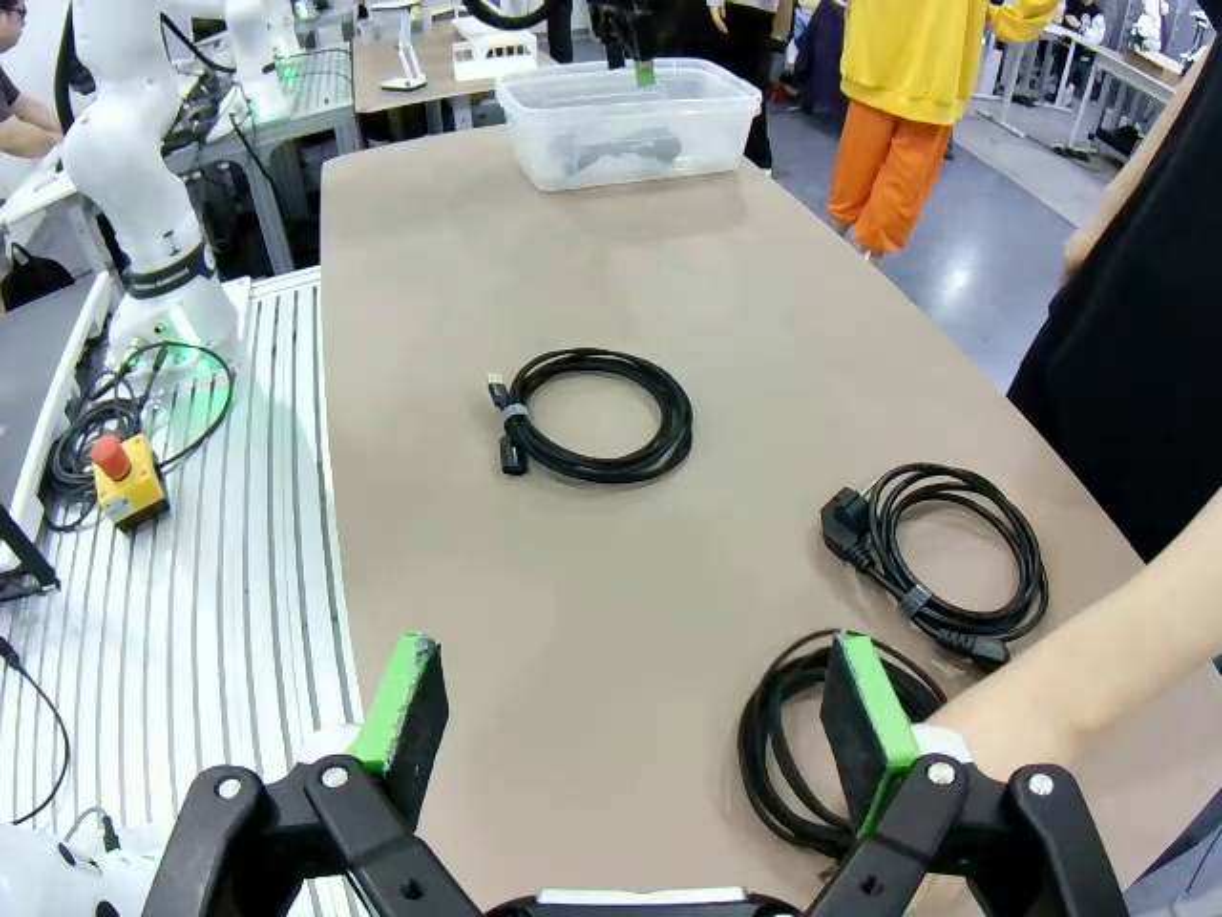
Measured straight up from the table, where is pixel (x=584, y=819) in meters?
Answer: Roughly 0.000 m.
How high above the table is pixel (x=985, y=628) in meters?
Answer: Roughly 0.021 m.
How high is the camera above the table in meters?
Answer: Roughly 0.388 m.
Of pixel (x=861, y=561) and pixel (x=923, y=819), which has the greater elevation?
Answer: Pixel (x=923, y=819).
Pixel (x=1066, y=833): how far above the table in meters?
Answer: Roughly 0.301 m.
